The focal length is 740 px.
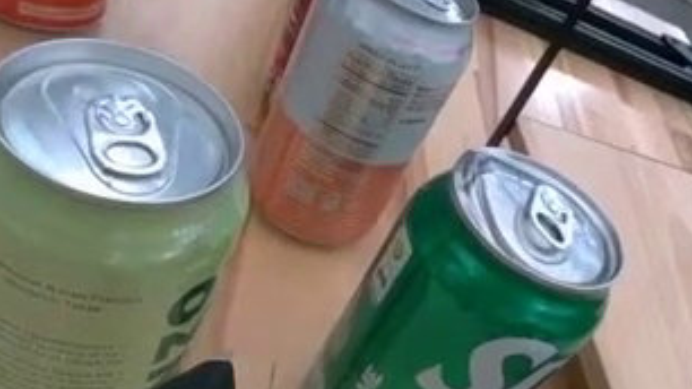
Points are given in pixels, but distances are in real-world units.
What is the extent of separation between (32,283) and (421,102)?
17.1 cm

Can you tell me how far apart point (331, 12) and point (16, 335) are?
0.540ft

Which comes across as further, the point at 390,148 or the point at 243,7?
the point at 243,7

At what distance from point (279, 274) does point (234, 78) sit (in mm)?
139

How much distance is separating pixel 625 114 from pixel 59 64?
0.505 metres

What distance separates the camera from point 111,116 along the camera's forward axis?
6.71 inches

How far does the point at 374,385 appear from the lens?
22.1 cm

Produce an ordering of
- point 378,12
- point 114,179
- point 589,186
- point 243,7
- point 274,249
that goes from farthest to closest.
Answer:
point 243,7 > point 589,186 > point 274,249 > point 378,12 > point 114,179

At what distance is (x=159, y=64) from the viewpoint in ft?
0.616

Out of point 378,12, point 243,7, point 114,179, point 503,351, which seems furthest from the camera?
point 243,7

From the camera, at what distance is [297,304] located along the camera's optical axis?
1.033ft

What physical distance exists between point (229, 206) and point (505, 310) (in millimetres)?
76

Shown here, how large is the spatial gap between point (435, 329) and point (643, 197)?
0.249 meters

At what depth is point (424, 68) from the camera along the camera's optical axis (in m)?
0.280

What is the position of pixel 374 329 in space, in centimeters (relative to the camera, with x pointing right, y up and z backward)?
(0.9, -4.1, -21.9)

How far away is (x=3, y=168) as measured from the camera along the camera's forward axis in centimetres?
15.7

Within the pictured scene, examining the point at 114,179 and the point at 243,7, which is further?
the point at 243,7

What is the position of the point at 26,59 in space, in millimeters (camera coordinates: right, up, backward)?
(-70, 29, -172)

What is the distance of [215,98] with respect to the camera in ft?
0.612

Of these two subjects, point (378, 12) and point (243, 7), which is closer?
point (378, 12)

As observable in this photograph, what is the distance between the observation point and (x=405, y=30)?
27.5 cm

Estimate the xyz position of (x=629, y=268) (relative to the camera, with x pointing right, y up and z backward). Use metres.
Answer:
(0.139, -0.036, -0.343)

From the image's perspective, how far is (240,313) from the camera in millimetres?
300
